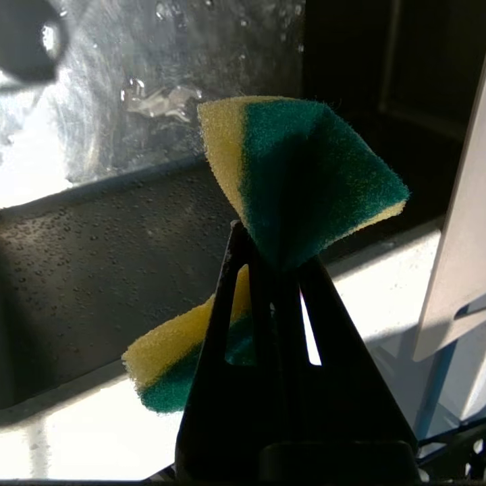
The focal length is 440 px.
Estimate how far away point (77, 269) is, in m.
0.327
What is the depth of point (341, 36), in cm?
47.9
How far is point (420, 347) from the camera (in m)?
0.414
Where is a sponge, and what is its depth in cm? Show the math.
Location: (309, 186)
Edge pixels: (266, 96), (340, 238)
Size in the image = √((340 − 266)² + (238 − 96)²) = 160 px
Physical size ≈ 3.8 cm
Depth = focal length × physical size / size in the image = 440 × 3.8 / 160 = 10.4 cm
